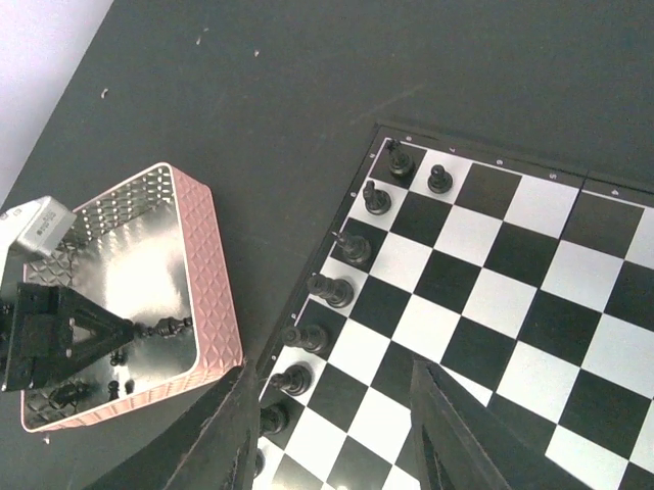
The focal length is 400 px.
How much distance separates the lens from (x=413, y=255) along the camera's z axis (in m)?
0.257

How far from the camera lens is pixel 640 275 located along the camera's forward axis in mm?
208

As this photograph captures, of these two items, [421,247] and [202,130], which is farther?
[202,130]

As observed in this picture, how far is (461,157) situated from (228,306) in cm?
20.0

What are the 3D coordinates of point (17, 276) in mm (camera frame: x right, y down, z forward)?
(-336, 33, 436)

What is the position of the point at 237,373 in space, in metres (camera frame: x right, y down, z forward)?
(-0.018, 0.027, 0.084)

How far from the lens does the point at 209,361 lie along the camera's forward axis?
26.6cm

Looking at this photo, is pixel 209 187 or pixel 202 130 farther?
pixel 202 130

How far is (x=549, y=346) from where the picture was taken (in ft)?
0.703

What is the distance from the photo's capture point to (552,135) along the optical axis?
26.0cm

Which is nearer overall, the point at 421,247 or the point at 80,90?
the point at 421,247

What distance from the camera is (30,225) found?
269 mm

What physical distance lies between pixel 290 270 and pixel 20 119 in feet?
1.597

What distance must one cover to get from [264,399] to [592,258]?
217 mm

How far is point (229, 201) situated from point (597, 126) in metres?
0.276

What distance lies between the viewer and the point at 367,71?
1.084 ft

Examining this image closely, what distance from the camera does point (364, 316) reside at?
0.845ft

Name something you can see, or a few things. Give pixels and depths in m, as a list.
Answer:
- board (491, 306): 0.231 m
